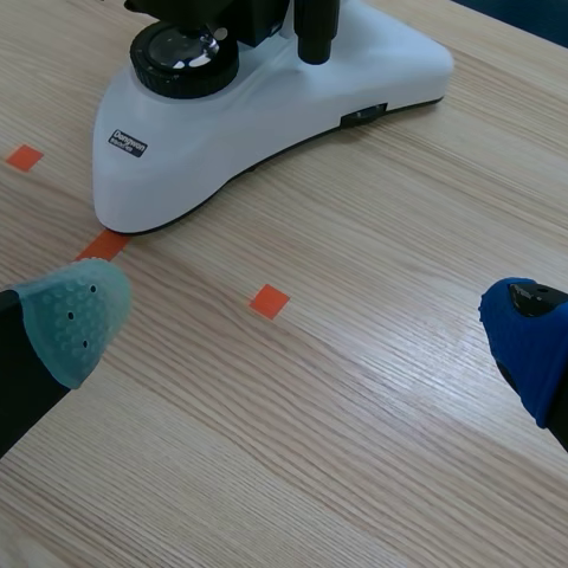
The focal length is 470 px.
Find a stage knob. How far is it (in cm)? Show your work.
Location: (316, 30)
Edges: (296, 32), (336, 32)
Apparent size = 336 - 296 = 40 px
True size ≈ 2.4 cm
Distance from the camera = focal length · true size / apparent size = 470 · 2.4 / 40 = 28.2 cm
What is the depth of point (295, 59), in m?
0.312
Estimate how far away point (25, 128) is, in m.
0.346
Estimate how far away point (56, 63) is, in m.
0.380
